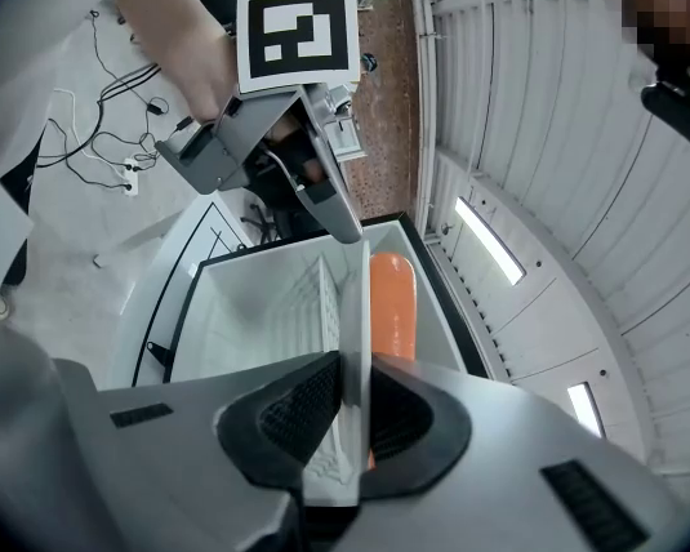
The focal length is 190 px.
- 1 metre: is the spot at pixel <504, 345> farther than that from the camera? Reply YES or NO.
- YES.
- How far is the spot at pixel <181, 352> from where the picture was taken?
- Approx. 0.27 metres.
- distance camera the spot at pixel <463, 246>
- Approx. 2.83 metres.
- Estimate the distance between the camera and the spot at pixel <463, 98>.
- Approx. 1.55 metres.
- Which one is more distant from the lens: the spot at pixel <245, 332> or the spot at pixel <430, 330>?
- The spot at pixel <245, 332>.
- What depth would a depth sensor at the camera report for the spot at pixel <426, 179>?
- Approx. 2.63 metres.
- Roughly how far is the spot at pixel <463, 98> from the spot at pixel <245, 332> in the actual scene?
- Approx. 3.00 metres.
